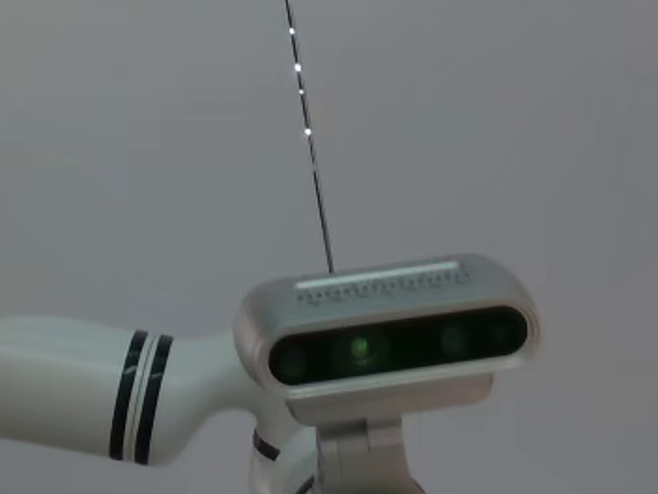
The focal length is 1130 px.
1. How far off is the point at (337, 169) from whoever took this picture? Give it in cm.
90.0 cm
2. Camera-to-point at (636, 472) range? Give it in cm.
91.6 cm
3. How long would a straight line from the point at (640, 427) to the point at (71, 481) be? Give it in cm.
44.2 cm
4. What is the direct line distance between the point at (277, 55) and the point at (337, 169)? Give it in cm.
10.4 cm
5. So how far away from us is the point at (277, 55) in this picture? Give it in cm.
89.8 cm
